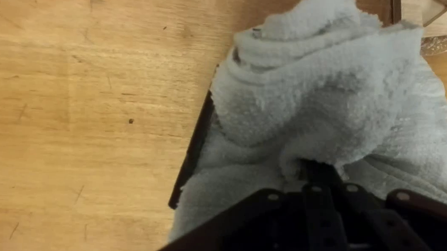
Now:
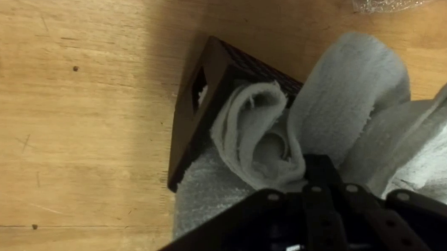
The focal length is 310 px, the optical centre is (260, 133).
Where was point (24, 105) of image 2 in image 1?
[83, 156]
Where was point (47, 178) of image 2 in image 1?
[94, 231]
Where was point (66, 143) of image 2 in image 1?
[115, 194]
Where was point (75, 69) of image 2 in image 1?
[130, 121]
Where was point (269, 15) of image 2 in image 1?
hidden
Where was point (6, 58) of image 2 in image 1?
[74, 113]
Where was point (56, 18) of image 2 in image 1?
[119, 77]
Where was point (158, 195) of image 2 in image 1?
out of view
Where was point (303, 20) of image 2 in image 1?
hidden
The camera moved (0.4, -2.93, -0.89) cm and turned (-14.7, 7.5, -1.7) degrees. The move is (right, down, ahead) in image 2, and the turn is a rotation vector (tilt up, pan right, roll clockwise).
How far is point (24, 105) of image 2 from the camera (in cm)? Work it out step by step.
Match in image 1: (83, 156)
Lens distortion: small
With the camera's turn undone = (83, 156) rotated by (14.7, -7.5, 1.7) degrees = (21, 68)
Parallax in y = 68 - 105 = -37 px
Pixels from centre = 68 - 133 = -65 px
Depth = (focal length * move down - pixels from centre * move ahead) / parallax = (310 * (-2.93) - (-65) * (-0.89)) / (-37) = (-908.3 - 57.85) / (-37) = -966.15 / (-37) = 26.1 cm
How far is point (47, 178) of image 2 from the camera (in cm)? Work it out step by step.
Match in image 1: (94, 231)
Lens distortion: small
With the camera's turn undone = (94, 231) rotated by (14.7, -7.5, 1.7) degrees = (45, 147)
Parallax in y = 147 - 178 = -31 px
Pixels from centre = 147 - 133 = 14 px
Depth = (focal length * move down - pixels from centre * move ahead) / parallax = (310 * (-2.93) - 14 * (-0.89)) / (-31) = (-908.3 - (-12.46)) / (-31) = -895.84 / (-31) = 28.9 cm
